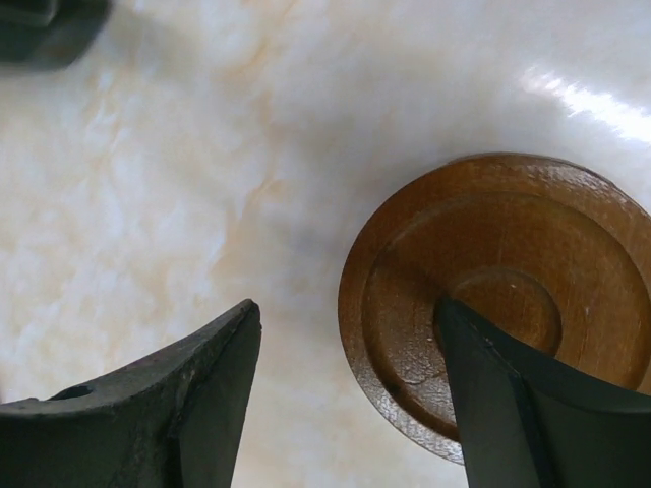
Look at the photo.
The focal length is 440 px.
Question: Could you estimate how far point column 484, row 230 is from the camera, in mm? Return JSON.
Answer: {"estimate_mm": 136}

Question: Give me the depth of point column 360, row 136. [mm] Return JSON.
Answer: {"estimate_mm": 150}

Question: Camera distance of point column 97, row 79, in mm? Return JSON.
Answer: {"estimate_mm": 188}

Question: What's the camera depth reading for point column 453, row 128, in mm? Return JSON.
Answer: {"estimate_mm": 138}

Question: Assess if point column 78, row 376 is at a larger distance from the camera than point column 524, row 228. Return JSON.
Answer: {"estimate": true}

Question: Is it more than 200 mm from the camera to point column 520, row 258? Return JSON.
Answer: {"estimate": false}

